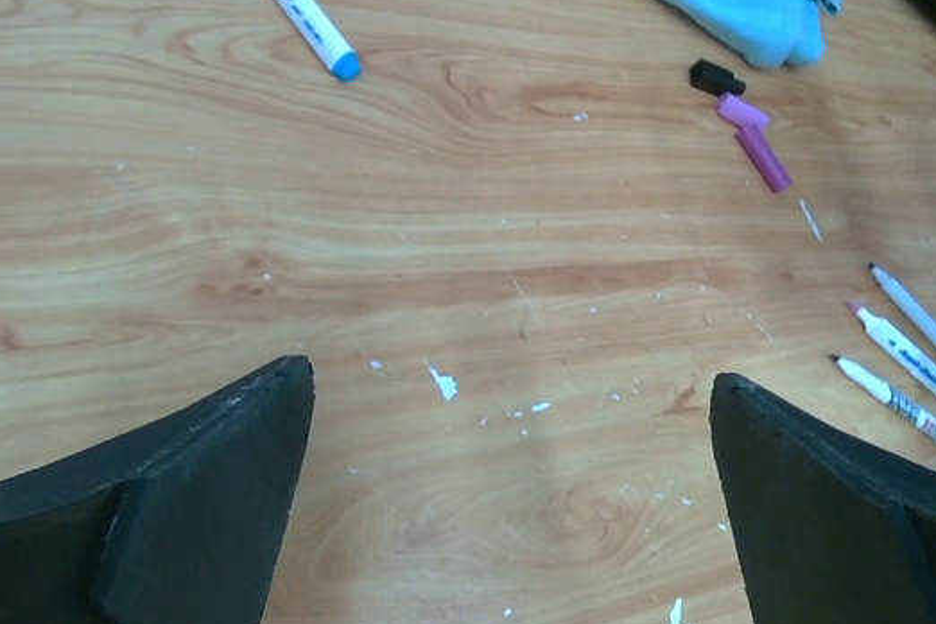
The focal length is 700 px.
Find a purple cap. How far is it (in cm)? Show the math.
Position in the image: (750, 138)
Edge pixels: (742, 126), (785, 188)
Size in the image = sqrt((785 - 742)**2 + (188 - 126)**2) = 75 px
Real size ~ 4.3 cm
Distance from the camera = focal length * real size / size in the image = 700 * 4.3 / 75 = 40.1 cm
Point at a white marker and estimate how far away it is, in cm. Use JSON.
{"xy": [890, 286], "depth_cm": 40.9}
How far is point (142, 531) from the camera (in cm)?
8.2
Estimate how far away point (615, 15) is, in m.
0.391
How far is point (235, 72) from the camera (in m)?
0.278
